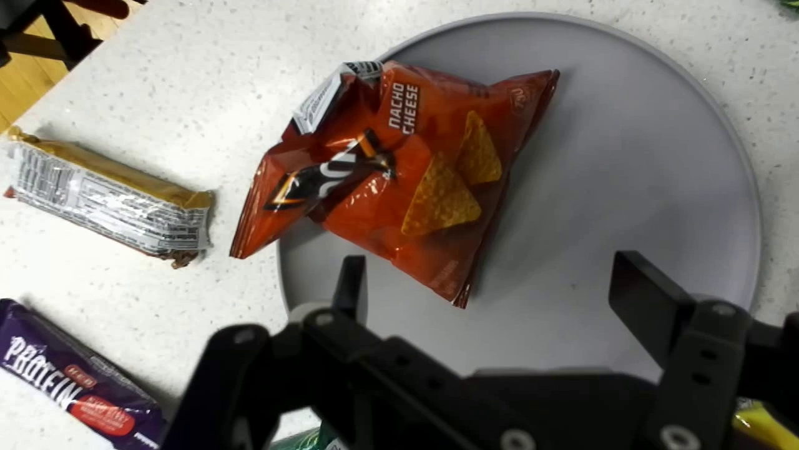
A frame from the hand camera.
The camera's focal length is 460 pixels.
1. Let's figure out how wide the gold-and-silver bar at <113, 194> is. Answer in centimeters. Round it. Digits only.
4
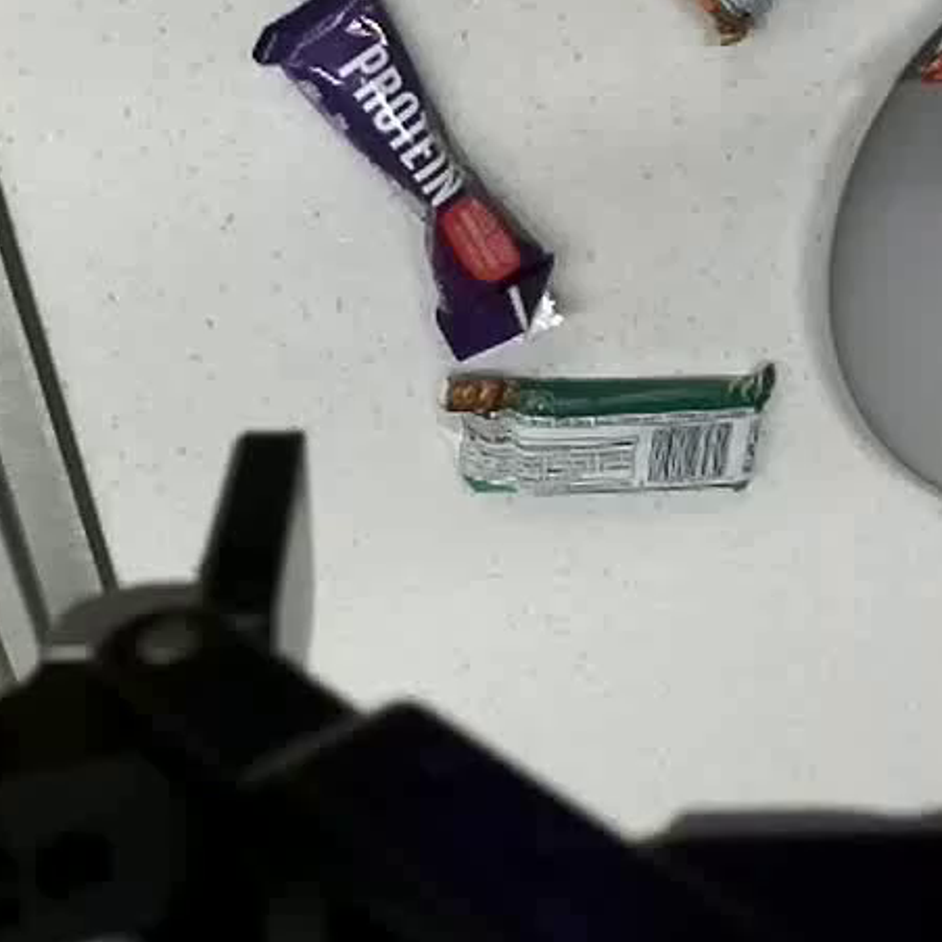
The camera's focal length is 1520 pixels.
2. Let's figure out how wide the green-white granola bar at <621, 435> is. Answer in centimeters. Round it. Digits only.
5
